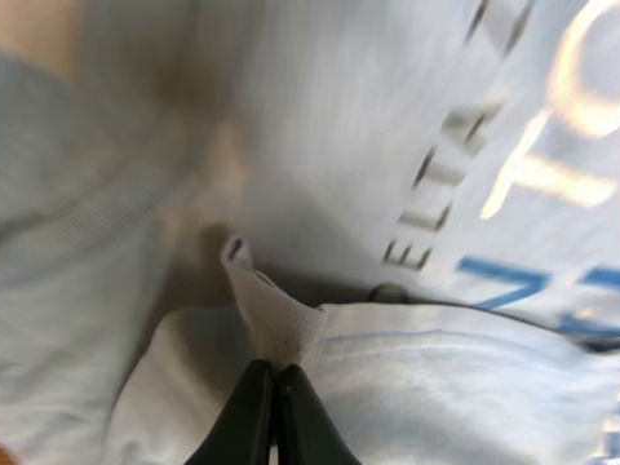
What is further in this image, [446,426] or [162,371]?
[446,426]

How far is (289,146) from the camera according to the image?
4.86 inches

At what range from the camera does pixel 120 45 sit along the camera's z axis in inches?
4.25

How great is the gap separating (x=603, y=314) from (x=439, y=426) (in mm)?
75

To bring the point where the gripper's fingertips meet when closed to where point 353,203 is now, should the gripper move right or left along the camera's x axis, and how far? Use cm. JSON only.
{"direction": "right", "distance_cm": 2.2}

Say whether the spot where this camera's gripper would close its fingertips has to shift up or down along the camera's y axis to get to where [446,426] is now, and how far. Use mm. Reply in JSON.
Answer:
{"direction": "down", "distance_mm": 47}

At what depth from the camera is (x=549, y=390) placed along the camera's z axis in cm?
17.2

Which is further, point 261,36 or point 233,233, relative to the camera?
point 233,233

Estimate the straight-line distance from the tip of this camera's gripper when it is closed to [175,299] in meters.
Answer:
0.06

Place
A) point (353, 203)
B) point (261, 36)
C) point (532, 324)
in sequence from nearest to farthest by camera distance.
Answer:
point (261, 36)
point (353, 203)
point (532, 324)

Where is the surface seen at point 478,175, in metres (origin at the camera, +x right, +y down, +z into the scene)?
(0.051, -0.018, 0.132)

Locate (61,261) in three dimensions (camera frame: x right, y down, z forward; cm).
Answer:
(-8.2, 1.0, 13.2)

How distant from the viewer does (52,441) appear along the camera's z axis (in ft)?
0.54

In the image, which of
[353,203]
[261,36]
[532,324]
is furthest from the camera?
[532,324]

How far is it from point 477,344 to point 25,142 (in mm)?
165

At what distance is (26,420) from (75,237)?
3.44 inches

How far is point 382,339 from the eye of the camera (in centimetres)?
15.4

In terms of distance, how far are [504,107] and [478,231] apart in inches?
1.53

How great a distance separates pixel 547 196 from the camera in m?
0.14

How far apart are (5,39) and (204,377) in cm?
12.0

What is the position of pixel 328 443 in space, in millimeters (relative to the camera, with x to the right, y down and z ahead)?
(3, 30, 60)

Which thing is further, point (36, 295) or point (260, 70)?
point (36, 295)

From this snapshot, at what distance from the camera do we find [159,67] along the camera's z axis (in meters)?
0.11

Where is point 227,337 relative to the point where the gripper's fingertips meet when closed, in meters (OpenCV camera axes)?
(-0.021, 0.003, 0.051)

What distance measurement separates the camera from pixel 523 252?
14.5 cm

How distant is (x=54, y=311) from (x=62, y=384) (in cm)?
3.3

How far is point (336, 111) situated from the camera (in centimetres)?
12.1
